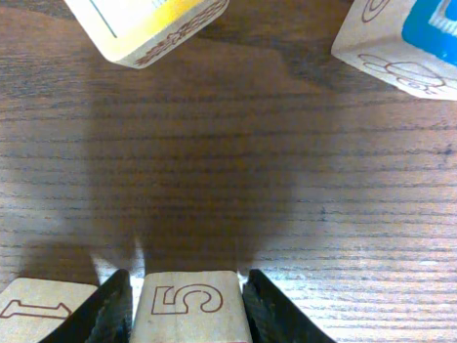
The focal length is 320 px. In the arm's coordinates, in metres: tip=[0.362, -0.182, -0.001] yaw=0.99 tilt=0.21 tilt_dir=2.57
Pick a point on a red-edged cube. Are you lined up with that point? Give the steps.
Red-edged cube: at (187, 303)
Spot straight below the gripper: (181, 288)
Offset right in the picture ~ 0.001 m
Offset up in the picture ~ 0.006 m, after correcting for the viewing angle (in raw pixels, the point is below the landing spot)
Picture right, in the arm's axes = (cos(yaw), sin(yaw)) = (cos(0.99), sin(0.99)) = (0.549, 0.836)
Picture up, in the arm's axes = (-sin(yaw), cos(yaw)) = (-0.836, 0.549)
Move = offset right * picture right + offset up * picture up = 0.001 * (0.549, 0.836) + 0.006 * (-0.836, 0.549) = (-0.004, 0.004) m
Target = tip + move = (0.362, -0.182) + (-0.004, 0.004) = (0.358, -0.178) m
Distance to move = sqrt((-0.004)**2 + 0.004**2) = 0.006 m
Lined up (within 0.02 m)? 0.006 < 0.02, so yes
